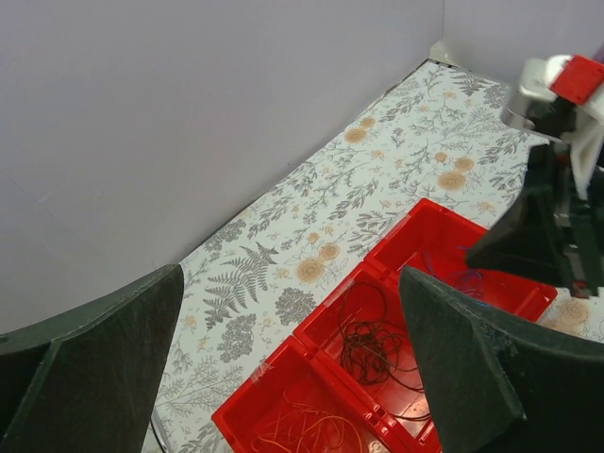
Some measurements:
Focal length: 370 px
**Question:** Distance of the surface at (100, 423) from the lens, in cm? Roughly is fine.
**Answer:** ~9 centimeters

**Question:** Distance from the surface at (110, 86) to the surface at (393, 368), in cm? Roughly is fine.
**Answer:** ~46 centimeters

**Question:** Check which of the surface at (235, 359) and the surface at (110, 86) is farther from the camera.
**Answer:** The surface at (235, 359)

